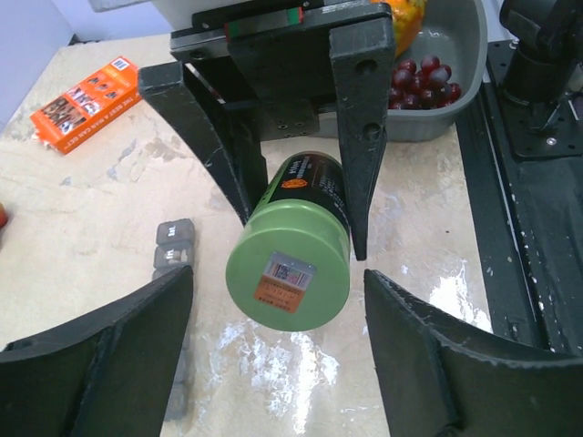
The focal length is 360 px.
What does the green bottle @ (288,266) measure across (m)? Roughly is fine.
0.05
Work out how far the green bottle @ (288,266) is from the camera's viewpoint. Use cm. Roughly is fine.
14
